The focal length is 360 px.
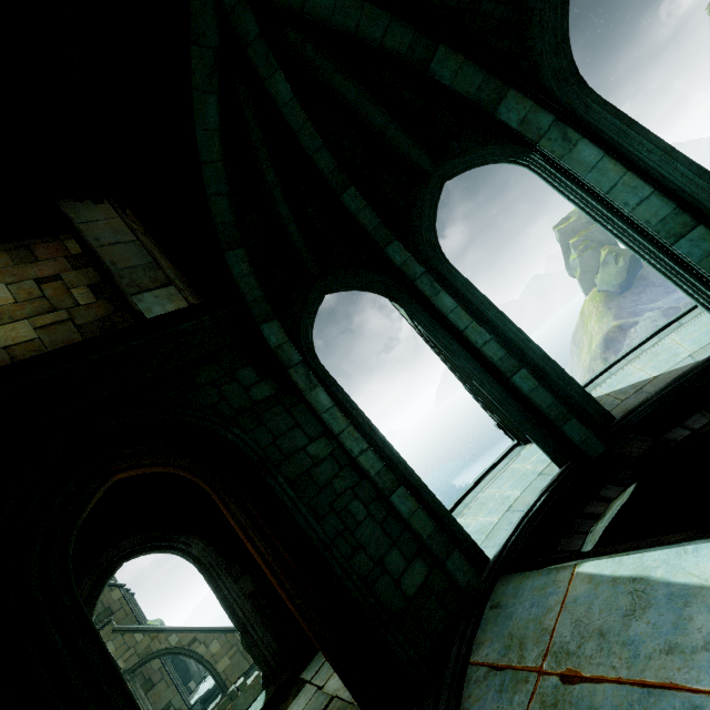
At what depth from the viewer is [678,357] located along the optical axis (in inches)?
273

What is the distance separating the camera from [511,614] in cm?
450

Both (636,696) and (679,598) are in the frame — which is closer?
(636,696)

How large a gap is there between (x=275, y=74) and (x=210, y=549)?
1040 cm

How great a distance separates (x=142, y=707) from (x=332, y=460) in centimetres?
2590

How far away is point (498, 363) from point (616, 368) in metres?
4.72

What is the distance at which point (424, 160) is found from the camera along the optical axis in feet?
23.1

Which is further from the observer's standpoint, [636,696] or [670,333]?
[670,333]

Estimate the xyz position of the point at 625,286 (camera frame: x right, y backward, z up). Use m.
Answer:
(44.63, -58.66, 11.27)

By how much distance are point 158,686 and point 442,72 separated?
1382 inches

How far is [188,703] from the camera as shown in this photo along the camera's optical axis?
2366 cm

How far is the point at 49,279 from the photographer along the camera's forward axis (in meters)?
5.44

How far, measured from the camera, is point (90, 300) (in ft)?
18.0

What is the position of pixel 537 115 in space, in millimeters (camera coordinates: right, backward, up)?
(2920, -5680, 3825)

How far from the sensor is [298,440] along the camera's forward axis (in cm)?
549

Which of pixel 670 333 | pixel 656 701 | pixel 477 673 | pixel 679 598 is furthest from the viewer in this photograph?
pixel 670 333

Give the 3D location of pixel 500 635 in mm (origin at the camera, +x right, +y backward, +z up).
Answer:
(1780, -4332, -3418)

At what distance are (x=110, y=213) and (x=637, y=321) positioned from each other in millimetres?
59428

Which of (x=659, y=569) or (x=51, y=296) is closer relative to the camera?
(x=659, y=569)

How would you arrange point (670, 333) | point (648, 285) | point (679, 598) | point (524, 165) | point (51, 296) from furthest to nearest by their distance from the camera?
point (648, 285)
point (670, 333)
point (524, 165)
point (51, 296)
point (679, 598)

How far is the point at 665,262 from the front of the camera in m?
5.80

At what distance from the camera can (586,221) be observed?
6444 cm

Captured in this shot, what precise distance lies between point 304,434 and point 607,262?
7251 cm
